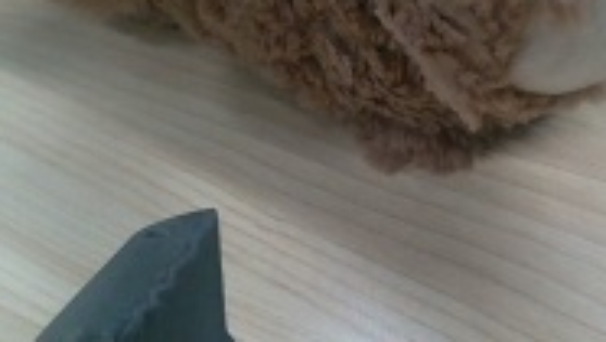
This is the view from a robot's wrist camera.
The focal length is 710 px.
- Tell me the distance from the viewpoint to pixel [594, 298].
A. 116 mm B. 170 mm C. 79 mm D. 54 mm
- B
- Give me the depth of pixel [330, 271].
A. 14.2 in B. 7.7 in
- B
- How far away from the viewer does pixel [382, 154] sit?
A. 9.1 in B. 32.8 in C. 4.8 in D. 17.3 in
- A
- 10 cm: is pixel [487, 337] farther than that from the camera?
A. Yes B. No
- A
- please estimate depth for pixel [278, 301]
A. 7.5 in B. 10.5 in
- A
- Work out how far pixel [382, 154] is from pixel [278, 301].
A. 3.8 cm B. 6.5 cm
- B
